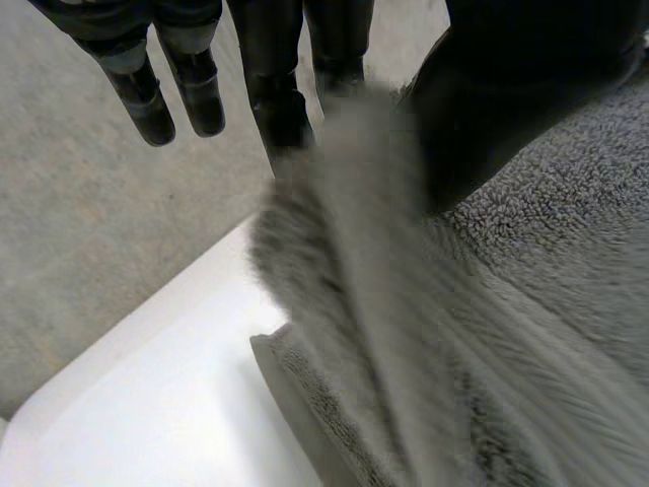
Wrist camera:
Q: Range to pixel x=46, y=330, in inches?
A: 21.4 in.
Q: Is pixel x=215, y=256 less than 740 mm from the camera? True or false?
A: True.
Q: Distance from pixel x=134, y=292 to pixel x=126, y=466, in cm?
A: 32.0 cm.
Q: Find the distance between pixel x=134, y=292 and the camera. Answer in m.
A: 0.591 m.
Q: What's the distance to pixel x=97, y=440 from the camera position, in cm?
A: 36.8 cm.
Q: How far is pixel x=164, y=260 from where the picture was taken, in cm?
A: 60.5 cm.
